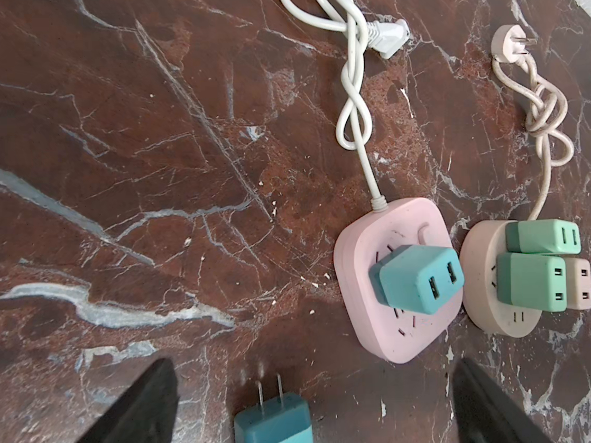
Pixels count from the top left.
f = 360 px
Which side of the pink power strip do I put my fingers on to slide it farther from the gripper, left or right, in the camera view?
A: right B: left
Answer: B
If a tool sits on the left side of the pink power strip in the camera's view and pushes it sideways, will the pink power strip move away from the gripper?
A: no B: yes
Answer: B
